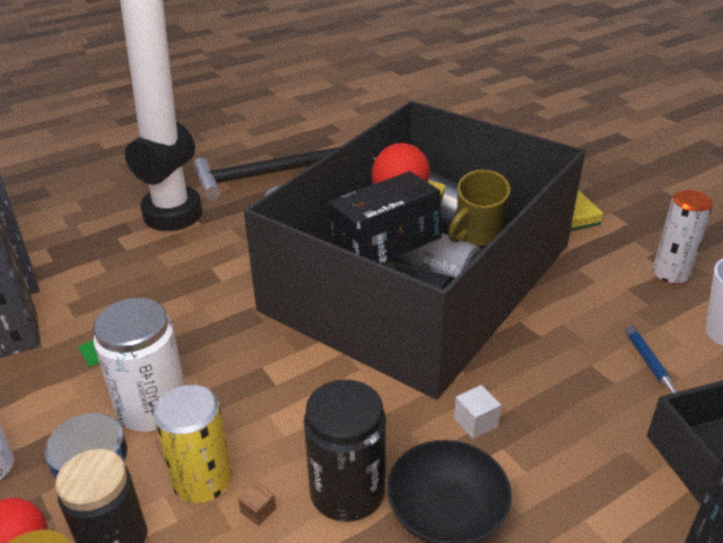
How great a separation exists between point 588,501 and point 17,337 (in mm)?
741

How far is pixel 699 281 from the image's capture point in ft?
3.63

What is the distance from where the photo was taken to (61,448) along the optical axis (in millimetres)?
828

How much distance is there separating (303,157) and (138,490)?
2.374ft

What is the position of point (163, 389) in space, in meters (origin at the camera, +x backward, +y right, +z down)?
(-0.858, -0.228, 0.136)

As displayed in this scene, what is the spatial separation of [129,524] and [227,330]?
1.145 ft

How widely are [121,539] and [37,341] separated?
0.38m

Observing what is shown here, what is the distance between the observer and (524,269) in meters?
1.04

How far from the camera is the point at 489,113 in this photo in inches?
61.44

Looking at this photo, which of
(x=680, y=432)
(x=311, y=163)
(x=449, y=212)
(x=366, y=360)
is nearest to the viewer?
(x=680, y=432)

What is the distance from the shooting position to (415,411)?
91.2 cm

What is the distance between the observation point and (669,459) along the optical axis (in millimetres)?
841

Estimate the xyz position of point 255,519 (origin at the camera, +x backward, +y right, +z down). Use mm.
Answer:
(-782, -111, 260)

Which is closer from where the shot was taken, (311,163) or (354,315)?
(354,315)

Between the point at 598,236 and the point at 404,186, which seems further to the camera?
the point at 598,236

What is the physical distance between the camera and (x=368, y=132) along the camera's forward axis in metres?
1.14

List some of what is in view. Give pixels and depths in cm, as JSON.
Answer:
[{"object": "hammer", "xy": [252, 170], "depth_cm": 134.8}, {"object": "marker", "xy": [650, 358], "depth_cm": 95.9}, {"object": "jar", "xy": [137, 359], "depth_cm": 81.5}, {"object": "block", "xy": [477, 412], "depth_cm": 86.0}]

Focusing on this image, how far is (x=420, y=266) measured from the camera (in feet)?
3.58
